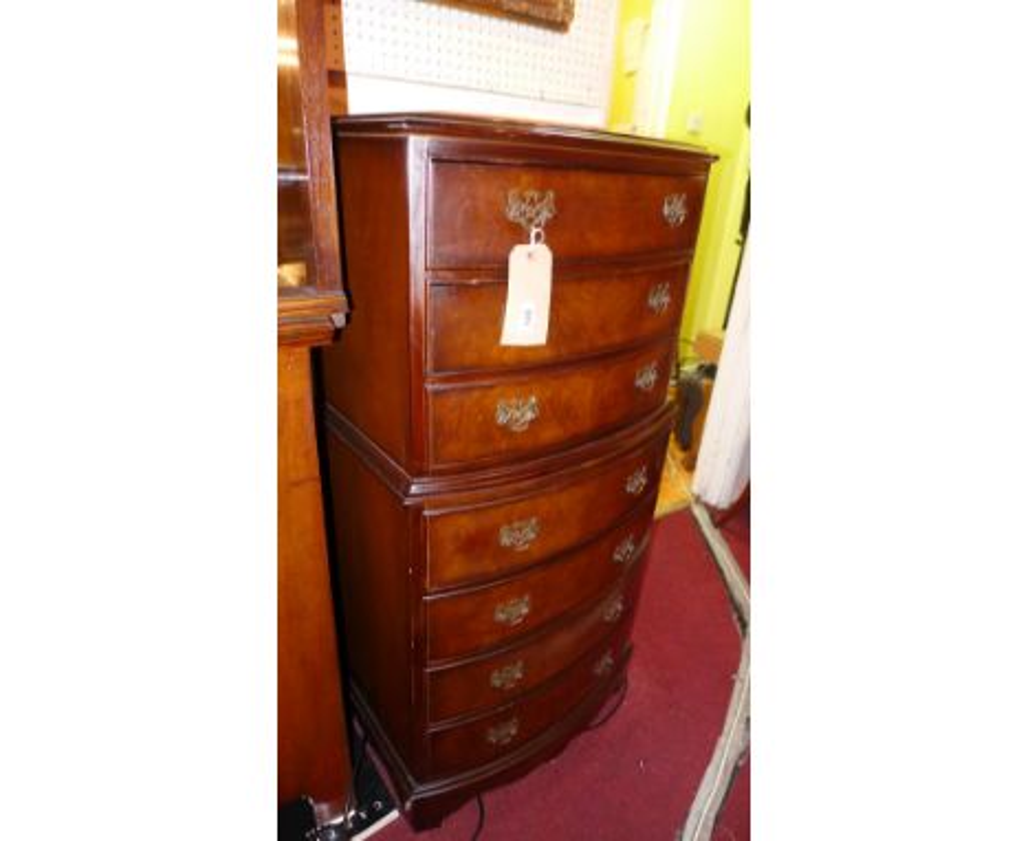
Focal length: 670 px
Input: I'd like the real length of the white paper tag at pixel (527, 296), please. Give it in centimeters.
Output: 12.4 cm
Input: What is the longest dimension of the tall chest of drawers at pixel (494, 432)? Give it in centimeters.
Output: 96.1 cm
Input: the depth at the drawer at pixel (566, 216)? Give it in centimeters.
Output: 82.8 cm
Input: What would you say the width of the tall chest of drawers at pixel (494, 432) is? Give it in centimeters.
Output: 48.0 cm
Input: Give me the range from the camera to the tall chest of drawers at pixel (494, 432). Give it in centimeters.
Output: 89.7 cm
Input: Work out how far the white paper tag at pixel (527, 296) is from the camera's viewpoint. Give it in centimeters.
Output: 83.1 cm
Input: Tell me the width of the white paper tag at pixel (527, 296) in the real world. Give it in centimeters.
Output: 5.0 cm
